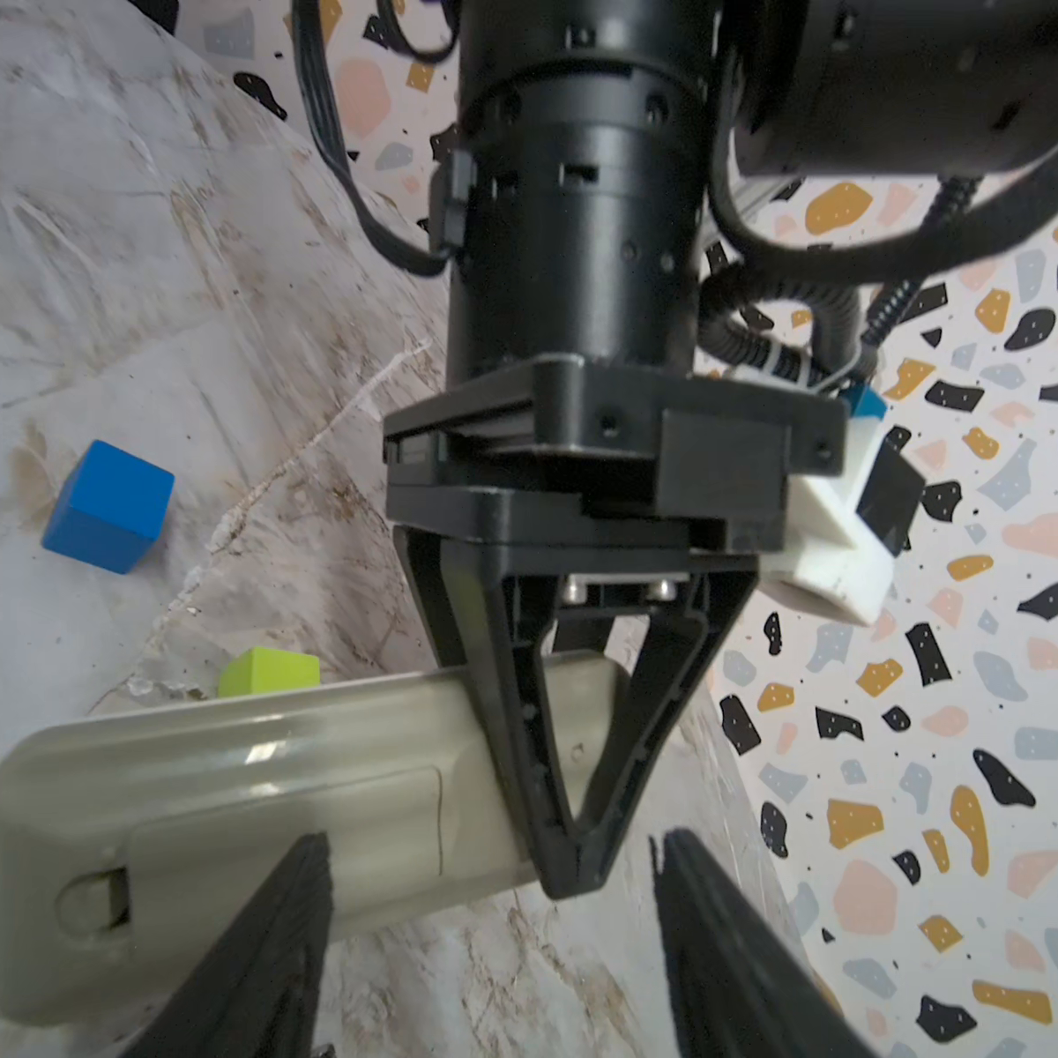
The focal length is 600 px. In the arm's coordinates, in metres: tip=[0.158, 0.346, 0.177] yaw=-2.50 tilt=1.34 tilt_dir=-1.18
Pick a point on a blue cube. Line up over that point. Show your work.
Blue cube: at (114, 501)
Where the gripper would land: (351, 907)
Gap right in the picture ≈ -0.059 m
Gap up in the picture ≈ 0.124 m
Picture right, in the arm's axes = (cos(yaw), sin(yaw)) = (cos(-2.50), sin(-2.50)) = (-0.801, -0.598)
Picture up, in the arm's axes = (-sin(yaw), cos(yaw)) = (0.598, -0.801)
Move = gap right · picture right + gap up · picture up = -0.059 · (-0.801, -0.598) + 0.124 · (0.598, -0.801) = (0.121, -0.064) m
Goal = tip + move = (0.158, 0.346) + (0.121, -0.064) = (0.279, 0.282) m
Length of the move = √(0.121² + (-0.064)²) = 0.137 m
Already lined up (within 0.02 m)? 0.137 ≥ 0.02, so no
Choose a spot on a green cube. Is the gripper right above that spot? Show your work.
Green cube: at (266, 670)
Where the gripper would land: (351, 907)
Gap right in the picture ≈ 0.012 m (measured parallel to the ground, though from here the point appears left of the landing spot)
Gap up in the picture ≈ 0.092 m
Picture right, in the arm's axes = (cos(yaw), sin(yaw)) = (cos(-2.50), sin(-2.50)) = (-0.801, -0.598)
Picture up, in the arm's axes = (-sin(yaw), cos(yaw)) = (0.598, -0.801)
Move = gap right · picture right + gap up · picture up = 0.012 · (-0.801, -0.598) + 0.092 · (0.598, -0.801) = (0.045, -0.081) m
Goal = tip + move = (0.158, 0.346) + (0.045, -0.081) = (0.203, 0.265) m
Length of the move = √(0.045² + (-0.081)²) = 0.093 m
Lined up (within 0.02 m)? 0.093 ≥ 0.02, so no
